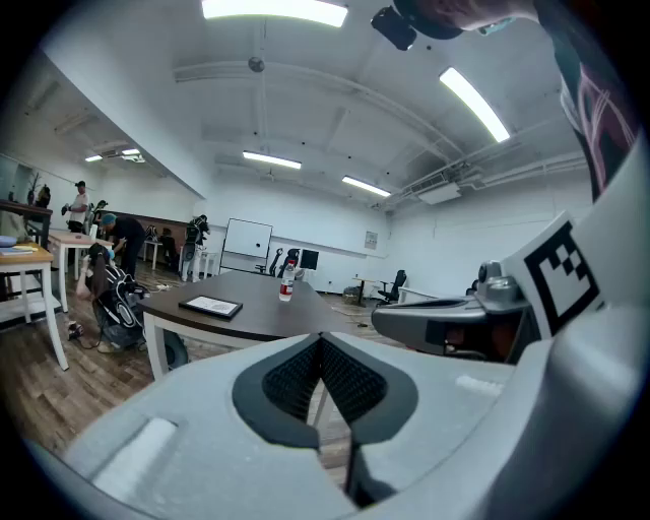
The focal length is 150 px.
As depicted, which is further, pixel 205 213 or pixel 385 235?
pixel 385 235

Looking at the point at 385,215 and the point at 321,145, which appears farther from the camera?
the point at 385,215

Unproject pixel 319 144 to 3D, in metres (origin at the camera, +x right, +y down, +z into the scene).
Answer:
(-0.055, -2.497, 2.933)

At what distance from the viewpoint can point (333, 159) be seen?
337.5cm

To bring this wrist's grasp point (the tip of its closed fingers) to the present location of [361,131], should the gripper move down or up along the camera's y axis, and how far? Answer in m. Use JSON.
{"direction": "up", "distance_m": 2.495}

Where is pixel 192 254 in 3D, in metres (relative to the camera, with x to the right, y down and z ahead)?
(-2.922, -0.077, 2.865)

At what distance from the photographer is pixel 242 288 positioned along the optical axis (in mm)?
881

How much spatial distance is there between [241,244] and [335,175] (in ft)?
10.57

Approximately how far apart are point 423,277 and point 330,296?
8.826ft

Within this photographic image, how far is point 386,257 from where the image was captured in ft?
16.77

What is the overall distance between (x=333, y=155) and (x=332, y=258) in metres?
2.85

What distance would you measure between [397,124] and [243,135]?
319.8 centimetres

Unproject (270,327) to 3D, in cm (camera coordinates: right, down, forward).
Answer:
(-17.7, 24.2, 49.1)

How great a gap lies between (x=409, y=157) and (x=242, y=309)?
397.8 cm

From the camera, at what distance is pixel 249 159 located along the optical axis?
348.6cm

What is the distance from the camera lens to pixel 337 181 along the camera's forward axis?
13.886 ft

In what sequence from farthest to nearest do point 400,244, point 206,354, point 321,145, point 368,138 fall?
point 400,244 > point 321,145 > point 368,138 > point 206,354

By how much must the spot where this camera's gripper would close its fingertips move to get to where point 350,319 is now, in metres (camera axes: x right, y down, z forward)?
(0.569, 1.177, 2.797)

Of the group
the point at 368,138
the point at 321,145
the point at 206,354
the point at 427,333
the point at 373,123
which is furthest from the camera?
the point at 321,145

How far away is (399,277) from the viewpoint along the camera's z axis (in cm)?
390.1

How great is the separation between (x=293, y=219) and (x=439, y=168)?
13.124ft

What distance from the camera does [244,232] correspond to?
3.90 m

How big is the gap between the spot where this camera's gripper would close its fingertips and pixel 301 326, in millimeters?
497

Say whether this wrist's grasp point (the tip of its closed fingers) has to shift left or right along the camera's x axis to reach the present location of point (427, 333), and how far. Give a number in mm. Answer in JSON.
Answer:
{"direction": "right", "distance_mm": 74}

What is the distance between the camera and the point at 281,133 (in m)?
2.68

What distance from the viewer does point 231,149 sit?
3.06 meters
